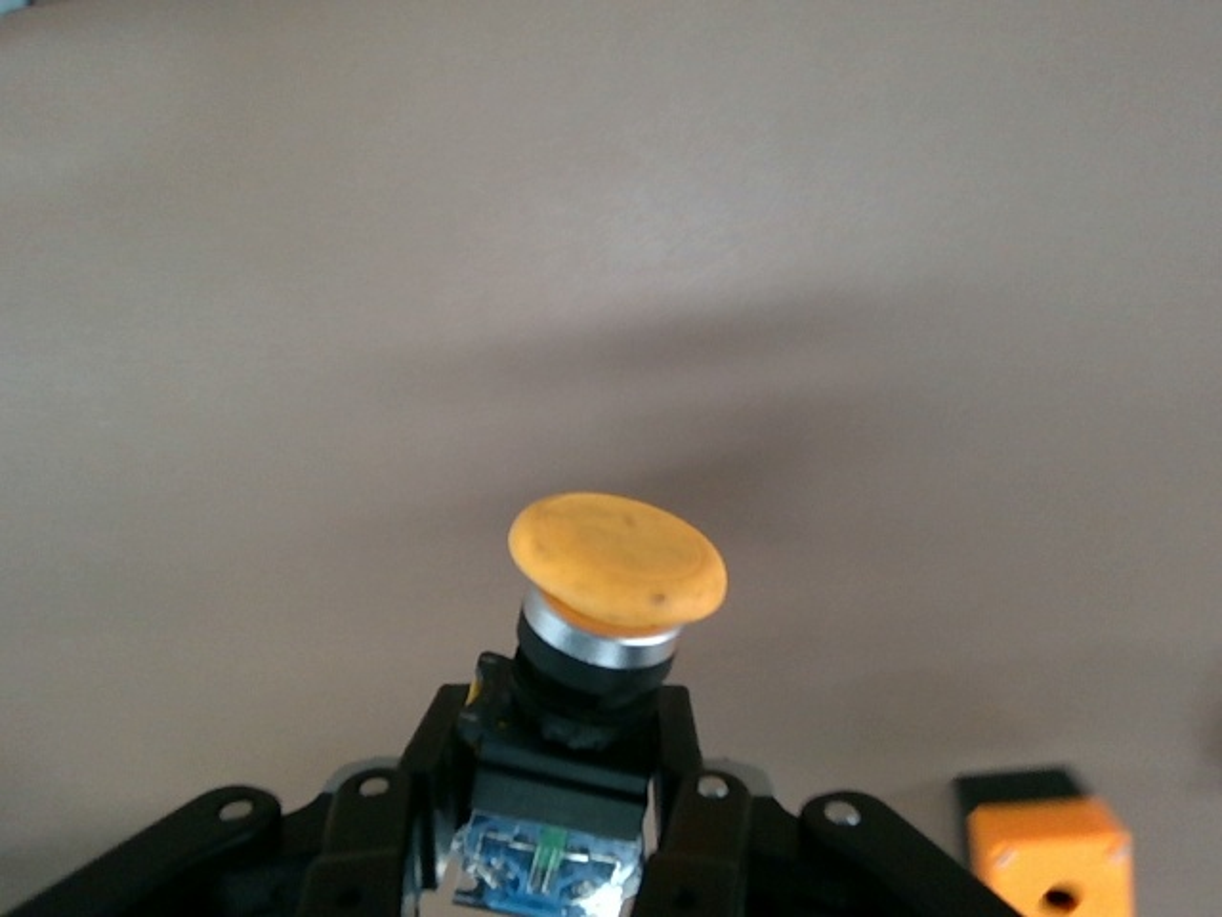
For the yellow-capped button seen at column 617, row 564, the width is 4 cm.
